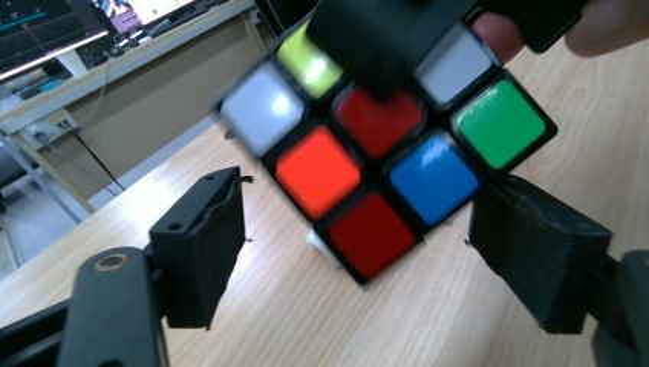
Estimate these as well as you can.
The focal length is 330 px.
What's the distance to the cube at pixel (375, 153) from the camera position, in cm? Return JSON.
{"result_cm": 7.6}
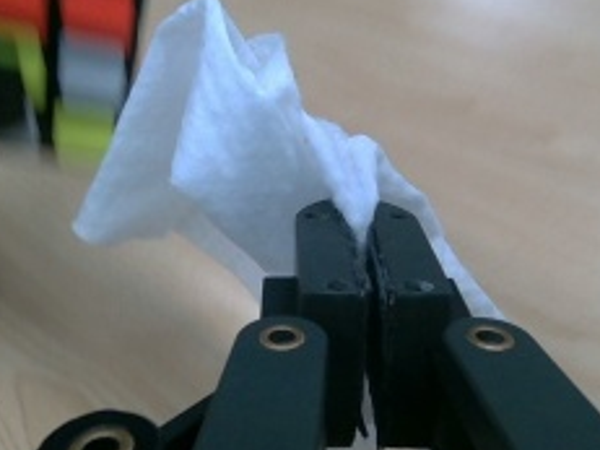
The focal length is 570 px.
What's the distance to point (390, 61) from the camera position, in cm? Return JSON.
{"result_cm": 30.4}
